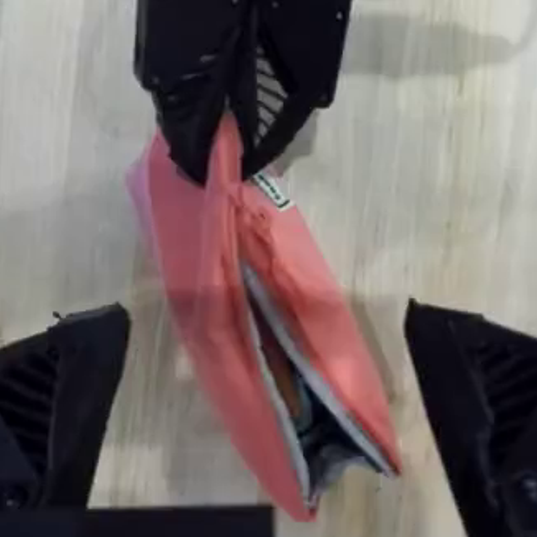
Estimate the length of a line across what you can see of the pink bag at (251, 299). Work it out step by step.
Real span ≈ 18.2 cm
Edges: (187, 177), (341, 470)
Apparent span = √((341 - 187)² + (470 - 177)²) = 331 px
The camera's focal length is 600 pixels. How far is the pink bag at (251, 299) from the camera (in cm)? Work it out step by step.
Distance from the camera = focal length · real span / apparent span = 600 · 18.2 / 331 = 33.0 cm
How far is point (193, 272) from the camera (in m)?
0.307
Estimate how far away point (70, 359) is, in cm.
15.4
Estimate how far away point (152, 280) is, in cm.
36.9
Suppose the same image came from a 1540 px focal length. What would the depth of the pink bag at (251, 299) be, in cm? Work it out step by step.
Distance from the camera = focal length · real span / apparent span = 1540 · 18.2 / 331 = 84.7 cm
